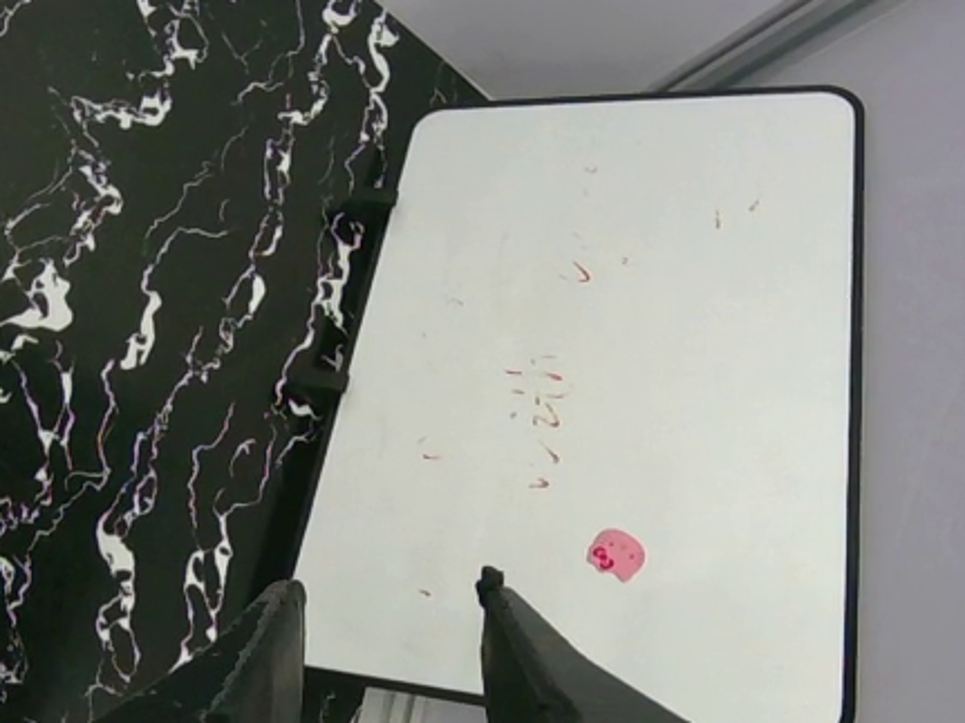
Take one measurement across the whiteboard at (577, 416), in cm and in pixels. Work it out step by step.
Real span ≈ 28.9 cm
Endpoints: (338, 413), (853, 420)
Apparent span = √((853 − 338)² + (420 − 413)²) = 515 px
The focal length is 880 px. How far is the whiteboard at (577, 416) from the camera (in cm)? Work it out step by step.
Depth = focal length × real span ÷ apparent span = 880 × 28.9 ÷ 515 = 49.4 cm
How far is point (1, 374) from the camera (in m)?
0.45
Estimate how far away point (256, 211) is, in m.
0.57
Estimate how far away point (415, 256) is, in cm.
58.2
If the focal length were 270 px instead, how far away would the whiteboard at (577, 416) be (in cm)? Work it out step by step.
Depth = focal length × real span ÷ apparent span = 270 × 28.9 ÷ 515 = 15.2 cm
